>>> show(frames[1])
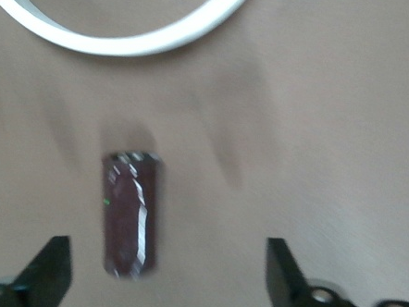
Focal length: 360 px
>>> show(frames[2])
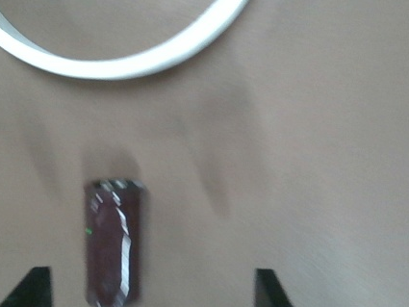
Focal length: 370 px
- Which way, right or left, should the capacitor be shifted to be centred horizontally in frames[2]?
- Right.
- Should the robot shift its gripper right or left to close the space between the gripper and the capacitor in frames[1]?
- Left.
